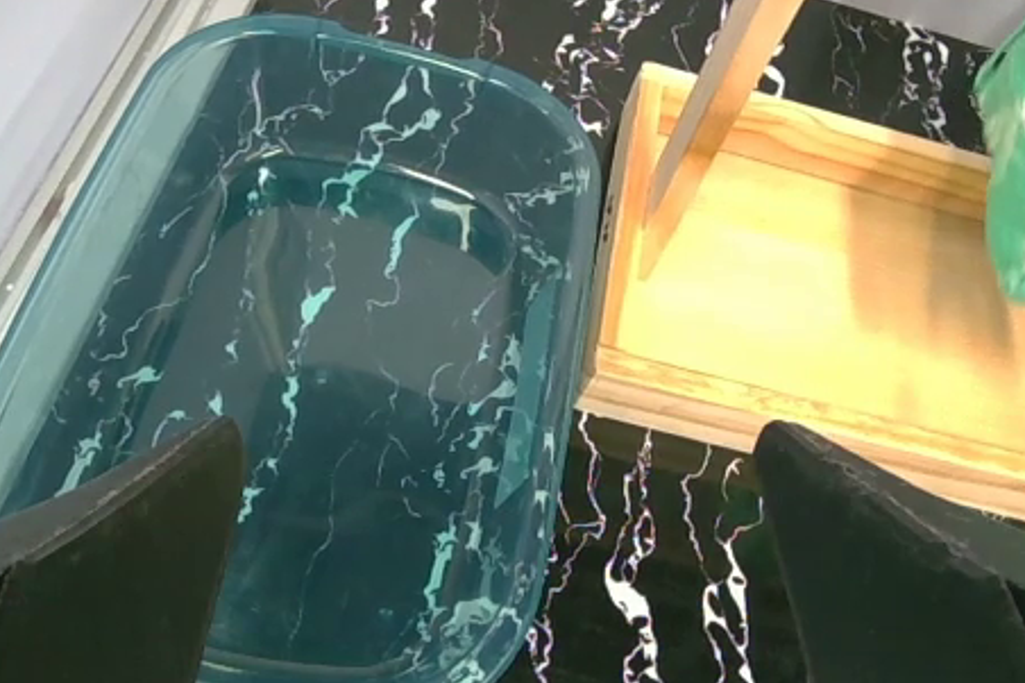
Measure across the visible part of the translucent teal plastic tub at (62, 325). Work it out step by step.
Actual span ≈ 26.3 cm
Edges: (47, 252), (556, 507)
Apparent span = √((556 - 47)² + (507 - 252)²) = 569 px
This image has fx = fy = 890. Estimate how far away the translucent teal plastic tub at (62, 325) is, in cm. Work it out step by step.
Distance = focal length · actual span / apparent span = 890 · 26.3 / 569 = 41.1 cm
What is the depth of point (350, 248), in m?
0.535
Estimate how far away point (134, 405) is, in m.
0.466
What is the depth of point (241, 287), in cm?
51.0
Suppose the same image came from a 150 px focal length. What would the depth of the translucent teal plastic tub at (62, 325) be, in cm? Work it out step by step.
Distance = focal length · actual span / apparent span = 150 · 26.3 / 569 = 6.9 cm
